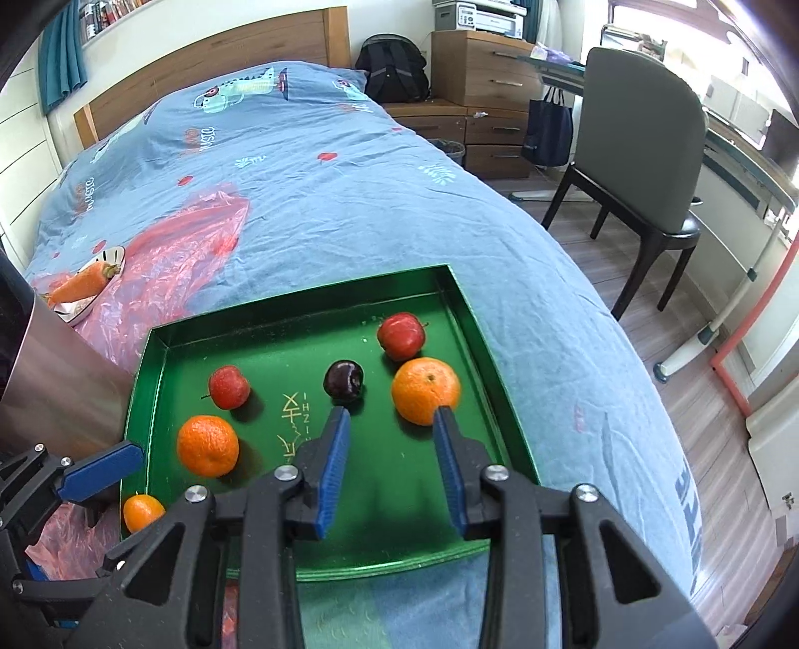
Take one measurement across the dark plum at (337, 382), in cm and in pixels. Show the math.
Actual size ~ 2.8 cm
Opposite edges: (322, 382), (362, 384)
Size in the image = sqrt((362 - 322)**2 + (384 - 382)**2) = 40 px
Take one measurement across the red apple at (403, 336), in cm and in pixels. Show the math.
Actual size ~ 3.3 cm
Opposite edges: (383, 349), (422, 324)
Size in the image = sqrt((422 - 383)**2 + (349 - 324)**2) = 46 px
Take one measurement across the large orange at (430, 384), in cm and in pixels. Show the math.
Actual size ~ 4.5 cm
Opposite edges: (395, 409), (453, 369)
Size in the image = sqrt((453 - 395)**2 + (409 - 369)**2) = 70 px
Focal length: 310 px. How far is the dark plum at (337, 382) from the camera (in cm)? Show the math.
Depth = focal length * actual size / size in the image = 310 * 2.8 / 40 = 21.7 cm
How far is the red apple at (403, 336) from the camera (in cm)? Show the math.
Depth = focal length * actual size / size in the image = 310 * 3.3 / 46 = 22.2 cm
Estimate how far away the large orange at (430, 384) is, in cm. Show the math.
Depth = focal length * actual size / size in the image = 310 * 4.5 / 70 = 19.9 cm
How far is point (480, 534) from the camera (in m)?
0.07
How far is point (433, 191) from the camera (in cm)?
40.3
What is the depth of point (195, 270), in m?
0.29
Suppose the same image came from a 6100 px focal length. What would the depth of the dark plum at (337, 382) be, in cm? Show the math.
Depth = focal length * actual size / size in the image = 6100 * 2.8 / 40 = 427.0 cm
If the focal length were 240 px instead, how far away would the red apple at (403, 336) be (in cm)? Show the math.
Depth = focal length * actual size / size in the image = 240 * 3.3 / 46 = 17.2 cm
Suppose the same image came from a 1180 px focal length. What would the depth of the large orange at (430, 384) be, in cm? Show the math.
Depth = focal length * actual size / size in the image = 1180 * 4.5 / 70 = 75.9 cm
